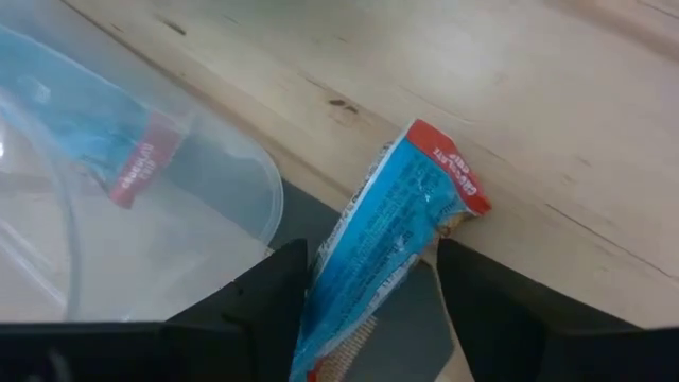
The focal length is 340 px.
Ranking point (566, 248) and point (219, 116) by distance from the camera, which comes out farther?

point (219, 116)

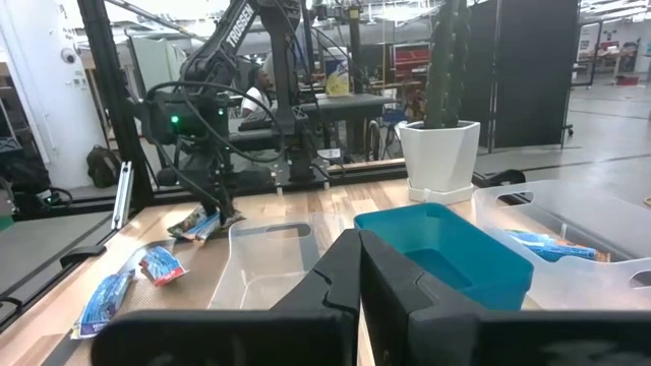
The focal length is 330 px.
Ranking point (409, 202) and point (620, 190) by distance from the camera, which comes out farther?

point (620, 190)

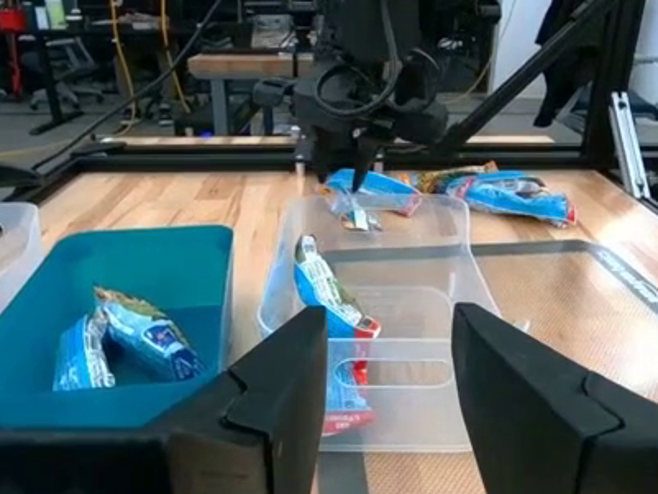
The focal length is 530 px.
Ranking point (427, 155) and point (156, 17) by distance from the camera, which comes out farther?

point (156, 17)

